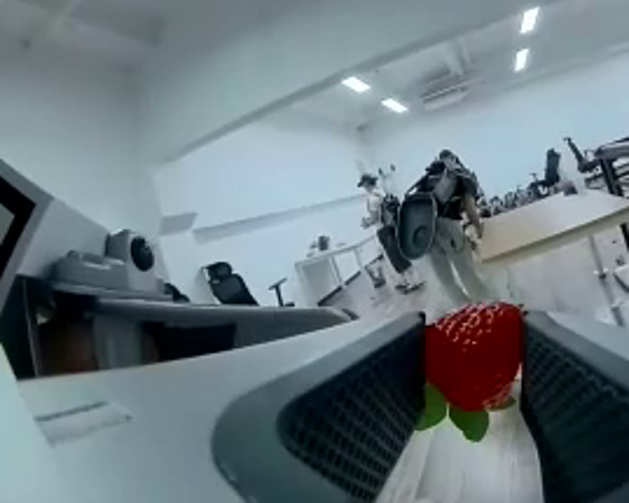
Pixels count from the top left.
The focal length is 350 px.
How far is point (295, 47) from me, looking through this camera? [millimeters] 2470
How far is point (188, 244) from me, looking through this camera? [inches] 146.1
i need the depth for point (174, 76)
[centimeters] 307.8
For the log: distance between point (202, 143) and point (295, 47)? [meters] 1.202
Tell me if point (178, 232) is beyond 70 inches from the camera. Yes.
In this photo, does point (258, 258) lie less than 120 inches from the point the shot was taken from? No.
